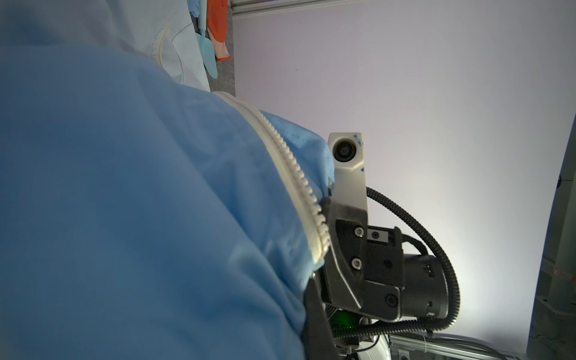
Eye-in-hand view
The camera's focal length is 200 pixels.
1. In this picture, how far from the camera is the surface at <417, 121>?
60.4 centimetres.
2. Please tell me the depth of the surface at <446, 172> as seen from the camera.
Estimated at 61.1 centimetres.
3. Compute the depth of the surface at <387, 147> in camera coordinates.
The camera is 63.7 centimetres from the surface at <387, 147>.
